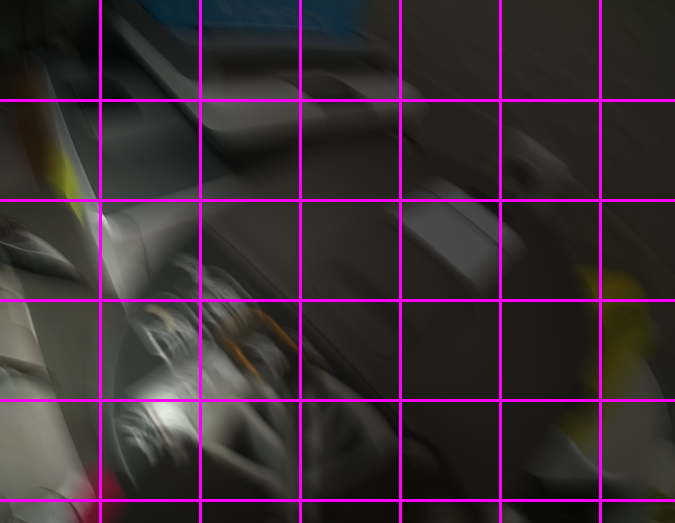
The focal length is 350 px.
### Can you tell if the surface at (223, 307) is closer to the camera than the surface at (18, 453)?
yes

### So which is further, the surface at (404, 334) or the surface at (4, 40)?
surface at (4, 40)

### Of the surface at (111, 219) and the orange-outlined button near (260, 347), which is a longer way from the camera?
surface at (111, 219)

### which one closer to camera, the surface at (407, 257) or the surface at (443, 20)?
surface at (407, 257)

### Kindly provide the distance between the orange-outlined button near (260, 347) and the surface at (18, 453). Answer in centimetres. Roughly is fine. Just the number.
137

